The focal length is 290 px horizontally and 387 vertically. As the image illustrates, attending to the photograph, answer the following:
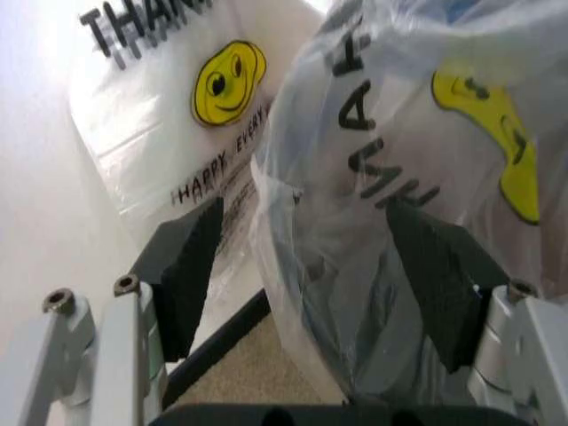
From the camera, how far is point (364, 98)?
0.177 meters

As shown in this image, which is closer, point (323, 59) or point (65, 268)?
point (323, 59)

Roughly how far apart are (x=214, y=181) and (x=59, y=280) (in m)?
0.208

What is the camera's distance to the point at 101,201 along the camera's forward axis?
341 millimetres

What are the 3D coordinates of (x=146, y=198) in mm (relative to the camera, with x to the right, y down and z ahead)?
(-151, -14, 317)

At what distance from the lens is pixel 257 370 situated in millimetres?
530

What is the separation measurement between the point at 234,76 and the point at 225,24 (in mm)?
44

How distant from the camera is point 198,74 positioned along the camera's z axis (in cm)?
31.4

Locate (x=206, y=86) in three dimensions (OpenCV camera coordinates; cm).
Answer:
(-8.6, -10.9, 32.3)

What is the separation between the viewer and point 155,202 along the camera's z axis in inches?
12.69

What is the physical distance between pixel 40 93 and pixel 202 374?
0.419 meters

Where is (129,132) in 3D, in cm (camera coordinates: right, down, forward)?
(-15.8, -6.4, 29.2)

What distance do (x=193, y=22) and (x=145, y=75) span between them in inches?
2.61

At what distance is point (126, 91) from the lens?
281mm

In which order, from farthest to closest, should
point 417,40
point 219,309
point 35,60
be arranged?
point 219,309, point 35,60, point 417,40

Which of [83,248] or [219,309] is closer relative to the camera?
[83,248]

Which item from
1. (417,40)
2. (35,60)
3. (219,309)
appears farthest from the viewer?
(219,309)

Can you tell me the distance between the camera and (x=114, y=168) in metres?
0.297

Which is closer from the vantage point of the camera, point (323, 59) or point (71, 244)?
point (323, 59)

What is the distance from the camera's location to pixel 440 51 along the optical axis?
16.6cm

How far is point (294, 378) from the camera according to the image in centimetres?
50.9

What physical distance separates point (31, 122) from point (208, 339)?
35.9 cm

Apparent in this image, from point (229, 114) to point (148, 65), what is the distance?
3.85 inches
